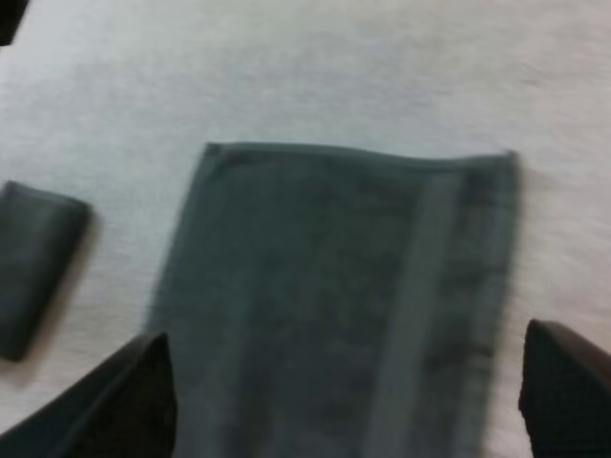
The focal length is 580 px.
The surface at (404, 386) is how far from the camera (cm)? The surface at (404, 386) sits about 38.2 centimeters away.
Judging from the image, how far is the surface at (97, 260) from the surface at (110, 317) (cm)? They're about 5.9 centimeters apart.
Say which is more distant from the camera: the surface at (110, 317) or the surface at (544, 111). The surface at (110, 317), it's more distant.
What's the as-the-crow-flies distance from the surface at (544, 111) to the surface at (348, 107) (cm)? ~14.8 centimeters
What's the z-distance of the surface at (348, 107) from the camera (cm)? Somewhere near 47.1 centimeters.
How far back from the lens is the surface at (310, 338) (cm)? Close to 41.8 centimeters.
how far away is the surface at (97, 260) from the camera in this shot
[cm] Estimated at 52.8 centimeters.
